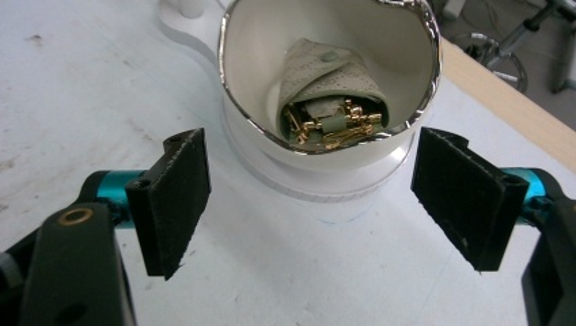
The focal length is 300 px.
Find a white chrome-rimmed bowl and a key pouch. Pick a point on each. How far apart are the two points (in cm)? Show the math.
White chrome-rimmed bowl: pixel (385, 29), depth ~ 18.0 cm
Key pouch: pixel (333, 112), depth ~ 15.3 cm
Gap in the image plane ~ 6.6 cm
Depth gap = 18.0 - 15.3 = 2.7 cm
Total distance = sqrt(gap in the image plane**2 + depth gap**2) = sqrt(6.6**2 + 2.7**2) = 7.1 cm
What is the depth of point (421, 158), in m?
0.107
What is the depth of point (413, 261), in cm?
22.0
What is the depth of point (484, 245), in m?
0.078
